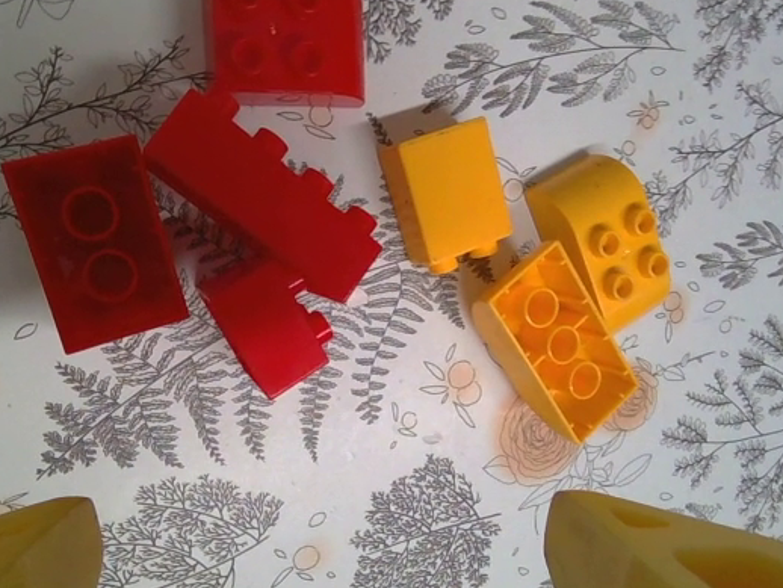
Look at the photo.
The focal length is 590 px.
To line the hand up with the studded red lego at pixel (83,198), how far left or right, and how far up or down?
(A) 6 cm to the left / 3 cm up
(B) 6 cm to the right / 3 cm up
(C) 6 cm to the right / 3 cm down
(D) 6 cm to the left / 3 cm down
A
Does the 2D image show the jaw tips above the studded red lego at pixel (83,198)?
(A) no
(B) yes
A
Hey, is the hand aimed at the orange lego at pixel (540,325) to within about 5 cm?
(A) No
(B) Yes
A
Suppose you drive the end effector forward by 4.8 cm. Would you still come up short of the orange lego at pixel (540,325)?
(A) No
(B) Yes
B
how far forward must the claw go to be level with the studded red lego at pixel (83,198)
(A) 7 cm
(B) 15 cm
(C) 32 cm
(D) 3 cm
A
